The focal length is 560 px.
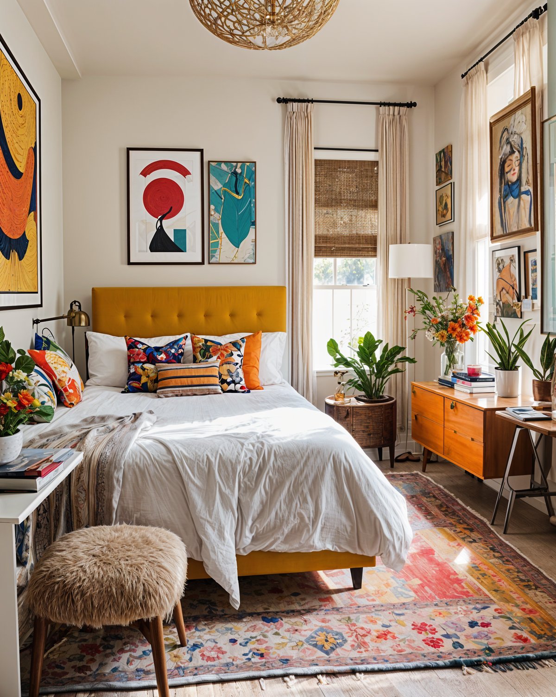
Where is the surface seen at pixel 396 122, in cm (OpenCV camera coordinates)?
(99, -189, 465)

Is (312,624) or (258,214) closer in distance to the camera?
(312,624)

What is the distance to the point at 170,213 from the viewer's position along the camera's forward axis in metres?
4.46

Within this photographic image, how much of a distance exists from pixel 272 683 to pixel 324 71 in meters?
4.17

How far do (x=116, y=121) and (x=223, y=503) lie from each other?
3429 mm

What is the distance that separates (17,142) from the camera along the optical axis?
314 cm

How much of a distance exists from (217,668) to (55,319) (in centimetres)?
267

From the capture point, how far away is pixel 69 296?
442 centimetres

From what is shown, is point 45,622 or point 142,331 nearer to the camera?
point 45,622

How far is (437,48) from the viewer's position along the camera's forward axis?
4000 millimetres

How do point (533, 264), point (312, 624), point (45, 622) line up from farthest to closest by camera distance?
point (533, 264) → point (312, 624) → point (45, 622)

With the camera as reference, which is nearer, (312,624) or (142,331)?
(312,624)

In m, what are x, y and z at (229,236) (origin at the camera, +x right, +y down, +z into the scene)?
(-0.39, -0.91, 4.53)

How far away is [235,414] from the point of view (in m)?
2.93

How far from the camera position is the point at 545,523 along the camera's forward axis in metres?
3.09

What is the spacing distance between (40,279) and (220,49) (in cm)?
204

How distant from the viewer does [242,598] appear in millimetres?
2369

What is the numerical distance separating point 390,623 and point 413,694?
38cm

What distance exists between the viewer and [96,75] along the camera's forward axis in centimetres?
435

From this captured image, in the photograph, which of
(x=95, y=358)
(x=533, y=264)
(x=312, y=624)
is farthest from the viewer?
(x=95, y=358)

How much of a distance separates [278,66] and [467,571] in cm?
370

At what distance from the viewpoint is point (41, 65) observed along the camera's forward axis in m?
3.71

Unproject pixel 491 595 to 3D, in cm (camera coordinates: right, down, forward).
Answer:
(91, 105, 236)
